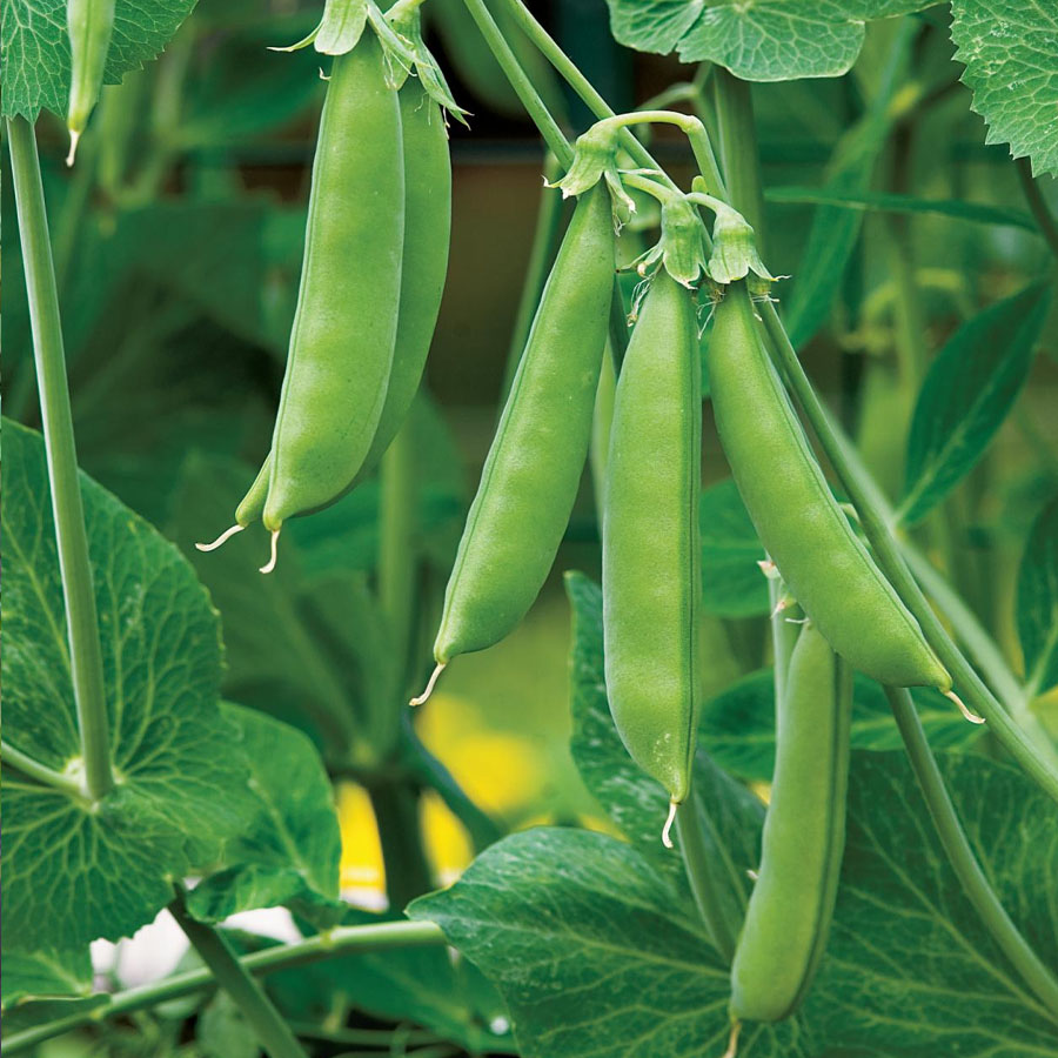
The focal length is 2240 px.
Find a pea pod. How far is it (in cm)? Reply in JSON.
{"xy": [654, 537], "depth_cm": 30.7}
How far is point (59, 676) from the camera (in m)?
0.38
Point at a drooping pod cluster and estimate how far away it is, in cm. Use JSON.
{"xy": [359, 289], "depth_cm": 30.0}
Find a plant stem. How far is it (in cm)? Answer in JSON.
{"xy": [59, 456], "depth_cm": 33.8}
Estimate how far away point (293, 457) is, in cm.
29.8
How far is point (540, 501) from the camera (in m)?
0.31
